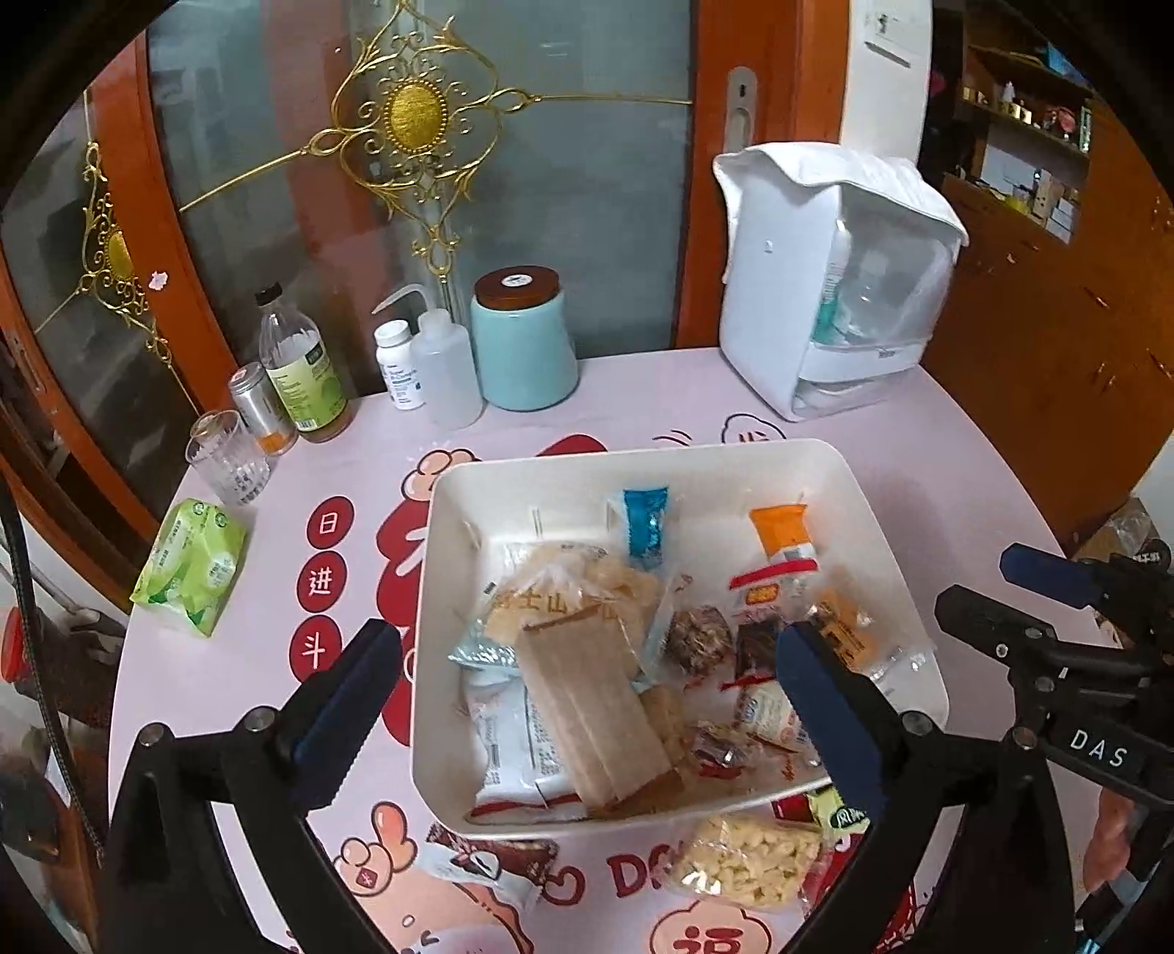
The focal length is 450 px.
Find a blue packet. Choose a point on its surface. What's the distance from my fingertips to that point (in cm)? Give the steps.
Where the fingertips would meet: pixel (582, 615), depth ≈ 13.1 cm
Blue packet: pixel (648, 523), depth ≈ 33.3 cm
Ahead = object depth - fingertip depth = 33.3 - 13.1 = 20.2 cm
Right of the fingertips ≈ 4.8 cm
Down from the fingertips ≈ -1.6 cm
Distance = √(ahead² + right² + down²) = √(20.2² + 4.8² + (-1.6)²) = 20.8 cm
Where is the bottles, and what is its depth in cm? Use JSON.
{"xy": [303, 371], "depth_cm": 38.9}
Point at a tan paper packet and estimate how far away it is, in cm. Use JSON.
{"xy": [588, 716], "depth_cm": 22.3}
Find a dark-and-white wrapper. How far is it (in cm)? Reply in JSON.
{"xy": [489, 867], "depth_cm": 20.1}
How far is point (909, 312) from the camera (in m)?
0.373
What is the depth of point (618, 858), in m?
0.218
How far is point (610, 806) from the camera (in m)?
0.196
